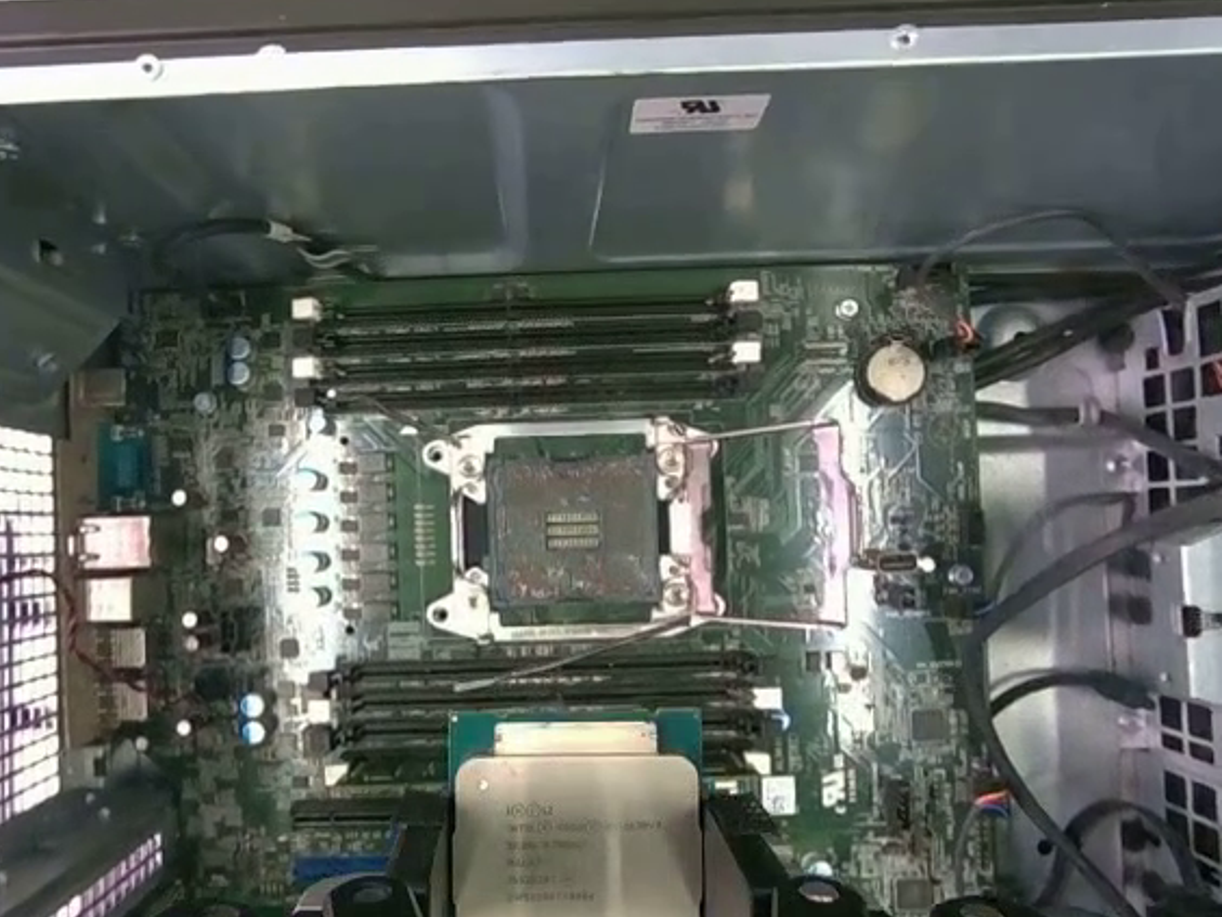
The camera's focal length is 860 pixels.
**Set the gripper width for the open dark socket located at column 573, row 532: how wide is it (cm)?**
Around 9.0 centimetres across.

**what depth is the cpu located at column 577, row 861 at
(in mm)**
144 millimetres.

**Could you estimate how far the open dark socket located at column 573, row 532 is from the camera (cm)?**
The camera is 30.0 centimetres from the open dark socket located at column 573, row 532.

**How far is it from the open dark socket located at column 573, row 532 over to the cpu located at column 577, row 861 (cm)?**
It's about 16.4 centimetres.

